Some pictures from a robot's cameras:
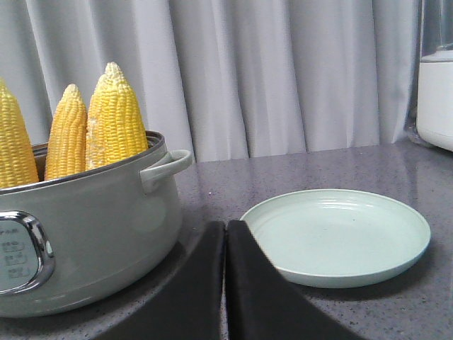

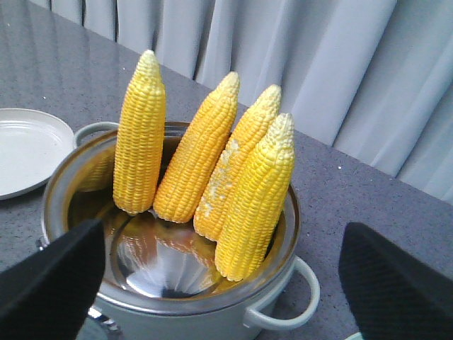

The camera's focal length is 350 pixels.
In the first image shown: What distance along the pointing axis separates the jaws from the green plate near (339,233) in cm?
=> 24.7
